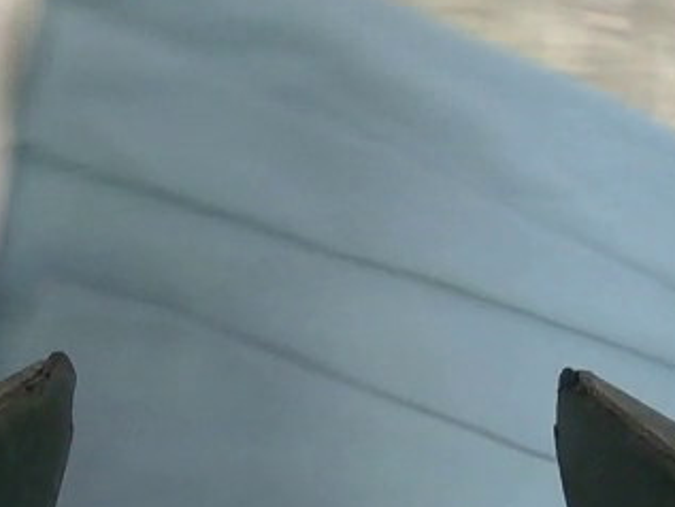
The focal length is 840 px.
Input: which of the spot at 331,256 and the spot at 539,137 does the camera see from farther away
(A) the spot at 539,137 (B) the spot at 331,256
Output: A
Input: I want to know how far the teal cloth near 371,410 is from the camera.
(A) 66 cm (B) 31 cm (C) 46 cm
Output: B
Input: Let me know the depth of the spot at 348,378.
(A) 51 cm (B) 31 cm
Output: B
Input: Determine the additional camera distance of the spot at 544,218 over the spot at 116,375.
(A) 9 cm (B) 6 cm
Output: A
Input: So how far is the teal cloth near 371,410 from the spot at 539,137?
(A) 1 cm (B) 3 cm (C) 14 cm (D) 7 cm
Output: C
